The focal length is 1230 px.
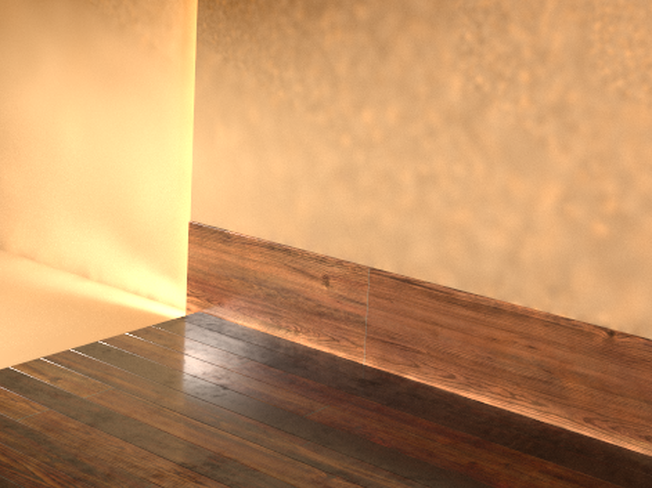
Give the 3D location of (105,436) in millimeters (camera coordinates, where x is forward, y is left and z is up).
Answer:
(3299, 584, -507)

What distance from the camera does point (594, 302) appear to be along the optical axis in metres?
3.41

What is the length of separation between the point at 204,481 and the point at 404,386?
90 cm

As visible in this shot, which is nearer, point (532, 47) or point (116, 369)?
point (532, 47)

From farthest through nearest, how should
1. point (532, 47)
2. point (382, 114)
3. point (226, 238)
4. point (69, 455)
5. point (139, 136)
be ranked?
1. point (139, 136)
2. point (226, 238)
3. point (382, 114)
4. point (532, 47)
5. point (69, 455)

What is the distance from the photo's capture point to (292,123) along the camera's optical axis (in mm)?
3983

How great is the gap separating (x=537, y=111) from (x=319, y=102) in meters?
0.79

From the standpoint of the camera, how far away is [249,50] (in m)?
4.05

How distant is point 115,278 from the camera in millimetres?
4738

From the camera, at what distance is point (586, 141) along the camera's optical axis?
334cm

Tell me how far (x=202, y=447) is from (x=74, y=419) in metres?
0.39

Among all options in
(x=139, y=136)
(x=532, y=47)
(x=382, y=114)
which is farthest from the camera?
(x=139, y=136)

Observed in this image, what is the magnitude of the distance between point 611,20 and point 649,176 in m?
0.43

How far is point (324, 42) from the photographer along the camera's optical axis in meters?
3.85

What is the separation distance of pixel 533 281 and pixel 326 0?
1094 millimetres

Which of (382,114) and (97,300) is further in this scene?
(97,300)

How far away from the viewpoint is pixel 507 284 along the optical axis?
11.7 ft

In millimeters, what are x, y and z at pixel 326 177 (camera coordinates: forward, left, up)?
(3933, 0, 214)

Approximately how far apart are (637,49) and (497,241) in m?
0.70

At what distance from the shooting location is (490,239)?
3583 millimetres

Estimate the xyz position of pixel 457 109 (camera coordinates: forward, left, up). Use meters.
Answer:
(3.58, -0.39, 0.39)

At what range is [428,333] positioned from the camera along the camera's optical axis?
12.4 feet
